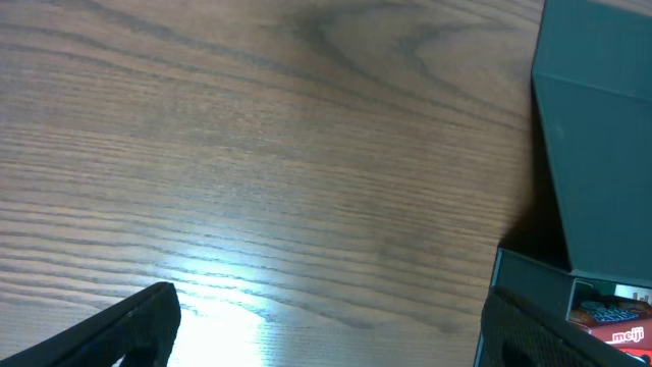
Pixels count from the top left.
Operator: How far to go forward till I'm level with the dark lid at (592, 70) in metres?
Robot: Approximately 0.256 m.
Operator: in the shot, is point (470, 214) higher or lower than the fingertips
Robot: Higher.
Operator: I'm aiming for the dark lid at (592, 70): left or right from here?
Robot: Right.
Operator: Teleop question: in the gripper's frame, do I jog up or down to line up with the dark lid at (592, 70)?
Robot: Up.
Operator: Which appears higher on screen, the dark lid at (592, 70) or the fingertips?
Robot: The dark lid at (592, 70).
